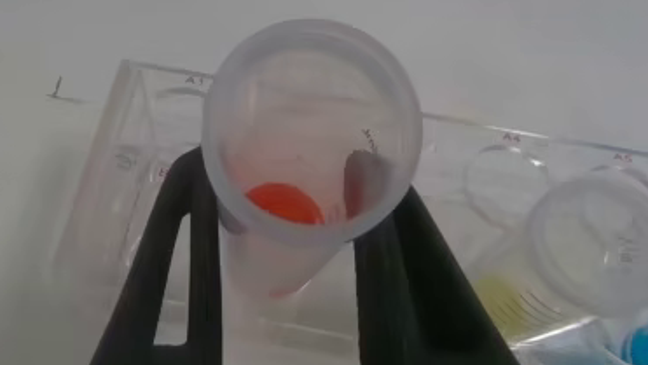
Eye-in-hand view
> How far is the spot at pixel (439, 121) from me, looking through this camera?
29.2 cm
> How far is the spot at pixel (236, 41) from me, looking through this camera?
29.8 cm
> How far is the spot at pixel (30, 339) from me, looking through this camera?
21.6 cm
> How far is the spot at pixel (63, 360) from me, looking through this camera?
21.5 cm
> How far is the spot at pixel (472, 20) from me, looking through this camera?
32.8 cm
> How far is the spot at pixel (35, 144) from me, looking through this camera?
25.4 cm
